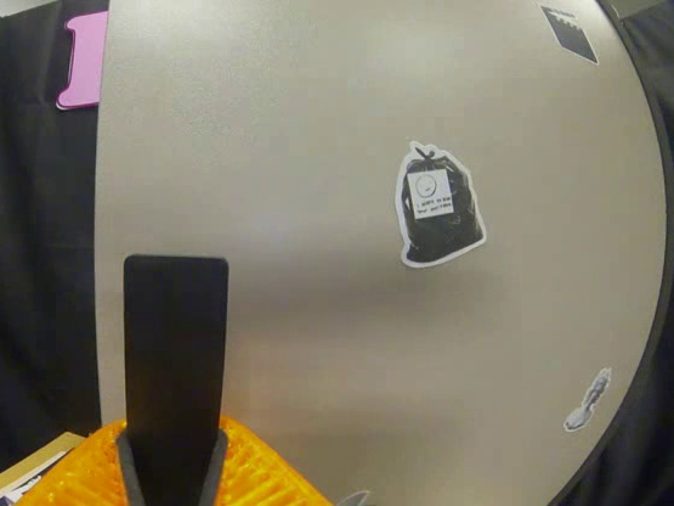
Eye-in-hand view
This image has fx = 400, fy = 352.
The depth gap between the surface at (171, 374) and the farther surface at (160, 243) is 4.2 centimeters.
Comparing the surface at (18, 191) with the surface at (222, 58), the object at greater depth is the surface at (18, 191).
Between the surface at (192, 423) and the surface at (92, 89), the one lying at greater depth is the surface at (92, 89).
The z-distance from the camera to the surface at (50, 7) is 63.4 centimeters.
